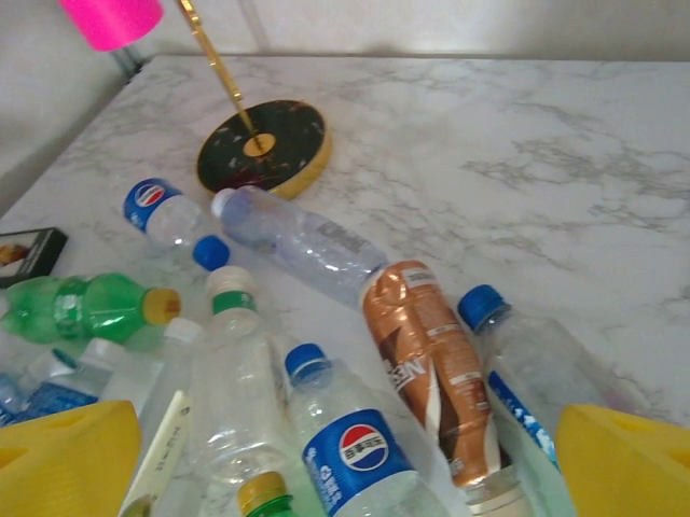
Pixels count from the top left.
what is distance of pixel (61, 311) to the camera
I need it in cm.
34.7 centimetres.
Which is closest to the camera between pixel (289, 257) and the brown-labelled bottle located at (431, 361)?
The brown-labelled bottle located at (431, 361).
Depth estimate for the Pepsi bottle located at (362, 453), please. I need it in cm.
23.0 centimetres.
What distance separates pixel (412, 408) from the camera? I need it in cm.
25.7 centimetres.
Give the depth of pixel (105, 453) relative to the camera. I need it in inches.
3.2 inches.
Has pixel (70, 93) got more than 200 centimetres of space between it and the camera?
No.
